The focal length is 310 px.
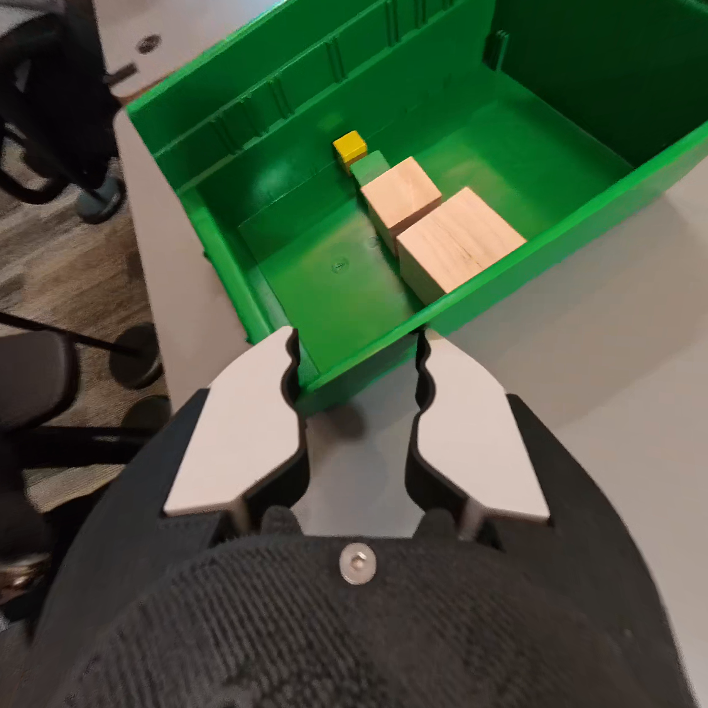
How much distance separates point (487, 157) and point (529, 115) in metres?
0.047

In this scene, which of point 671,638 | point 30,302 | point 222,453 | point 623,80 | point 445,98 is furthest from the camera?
point 30,302

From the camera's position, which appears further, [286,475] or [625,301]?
[625,301]

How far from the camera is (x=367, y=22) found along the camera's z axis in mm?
194

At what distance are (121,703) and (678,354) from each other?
0.862ft

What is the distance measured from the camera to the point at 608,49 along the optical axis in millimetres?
180

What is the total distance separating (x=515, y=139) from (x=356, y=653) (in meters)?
0.299

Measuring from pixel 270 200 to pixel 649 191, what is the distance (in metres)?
0.247

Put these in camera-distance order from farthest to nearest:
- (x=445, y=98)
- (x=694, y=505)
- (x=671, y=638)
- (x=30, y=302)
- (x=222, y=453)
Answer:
(x=30, y=302) > (x=445, y=98) > (x=694, y=505) > (x=222, y=453) > (x=671, y=638)

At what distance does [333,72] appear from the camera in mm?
208

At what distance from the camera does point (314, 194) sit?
25.5 centimetres

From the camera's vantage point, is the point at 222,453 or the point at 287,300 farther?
the point at 287,300

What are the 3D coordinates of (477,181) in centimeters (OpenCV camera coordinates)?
(9.1, -12.8, 22.7)

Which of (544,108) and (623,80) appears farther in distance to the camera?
(544,108)

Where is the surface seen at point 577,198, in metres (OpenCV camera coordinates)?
(0.152, -0.106, 0.207)

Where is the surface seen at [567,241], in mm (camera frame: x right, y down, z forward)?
(101, -53, 144)

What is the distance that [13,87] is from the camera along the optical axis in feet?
1.737

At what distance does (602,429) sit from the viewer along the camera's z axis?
0.178m

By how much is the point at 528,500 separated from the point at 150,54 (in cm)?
58.6

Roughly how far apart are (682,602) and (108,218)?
74.22 inches

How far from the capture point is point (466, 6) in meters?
0.213

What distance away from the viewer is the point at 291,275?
0.241 meters

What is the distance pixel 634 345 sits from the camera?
185 millimetres
